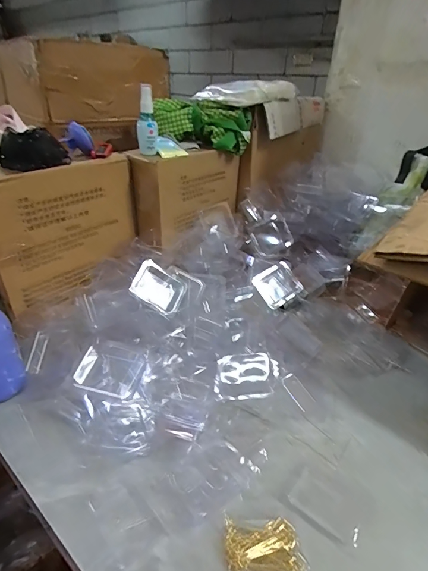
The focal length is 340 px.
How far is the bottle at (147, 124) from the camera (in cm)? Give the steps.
Edges: (143, 83), (149, 156)
Physical size: about 13.7 cm
Apparent size = sqrt((149 - 143)^2 + (156 - 83)^2) = 73 px
Distance = focal length * physical size / apparent size = 340 * 13.7 / 73 = 63.8 cm
